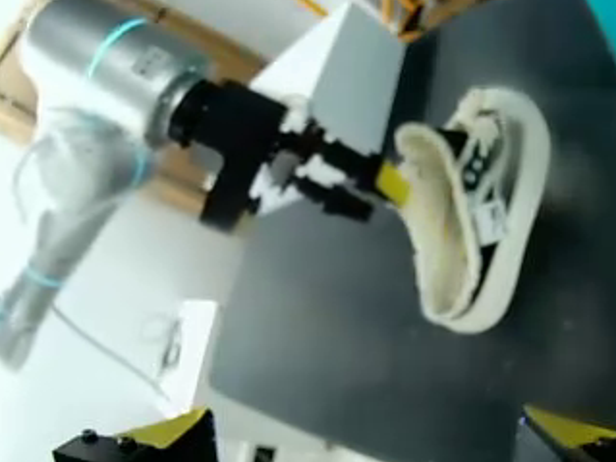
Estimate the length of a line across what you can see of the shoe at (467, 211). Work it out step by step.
Real span ~ 13.2 cm
Opposite edges: (400, 215), (537, 207)
Span in the image = sqrt((537 - 400)**2 + (215 - 207)**2) = 137 px
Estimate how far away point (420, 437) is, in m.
0.38
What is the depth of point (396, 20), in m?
2.06
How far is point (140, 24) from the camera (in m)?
0.25
